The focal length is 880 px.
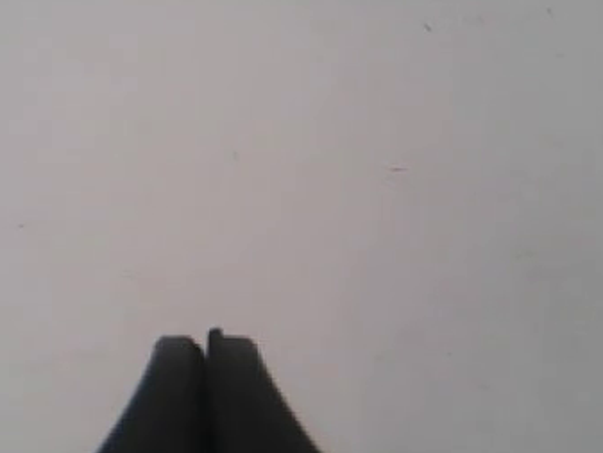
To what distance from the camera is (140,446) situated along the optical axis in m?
0.088

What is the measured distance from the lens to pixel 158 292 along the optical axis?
0.967ft

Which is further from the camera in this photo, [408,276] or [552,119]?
[552,119]

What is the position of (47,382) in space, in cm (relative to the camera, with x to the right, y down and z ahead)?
(-7.8, 4.8, 26.9)

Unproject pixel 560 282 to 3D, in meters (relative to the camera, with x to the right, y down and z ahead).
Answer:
(0.084, 0.017, 0.304)

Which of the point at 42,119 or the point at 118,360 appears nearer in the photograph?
the point at 118,360

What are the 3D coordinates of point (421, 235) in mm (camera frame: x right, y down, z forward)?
(41, 3, 317)

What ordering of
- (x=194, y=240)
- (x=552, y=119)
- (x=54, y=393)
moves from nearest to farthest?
(x=54, y=393), (x=194, y=240), (x=552, y=119)

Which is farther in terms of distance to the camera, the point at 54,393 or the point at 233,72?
the point at 233,72

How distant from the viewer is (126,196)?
1.076 ft

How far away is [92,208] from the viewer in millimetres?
323

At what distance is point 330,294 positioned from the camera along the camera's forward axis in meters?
0.296

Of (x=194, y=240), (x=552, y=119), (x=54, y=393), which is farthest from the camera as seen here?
(x=552, y=119)

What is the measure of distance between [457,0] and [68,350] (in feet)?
0.833

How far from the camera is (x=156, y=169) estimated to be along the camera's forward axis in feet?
1.110

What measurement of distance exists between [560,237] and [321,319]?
9.1cm

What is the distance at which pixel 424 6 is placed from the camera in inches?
16.58

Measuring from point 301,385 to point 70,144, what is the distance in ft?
0.475

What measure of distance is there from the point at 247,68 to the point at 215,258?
113mm

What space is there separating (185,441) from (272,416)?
12 millimetres

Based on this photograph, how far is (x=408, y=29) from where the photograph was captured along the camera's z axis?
0.408 meters

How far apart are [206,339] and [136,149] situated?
0.100 metres

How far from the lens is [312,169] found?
340 millimetres
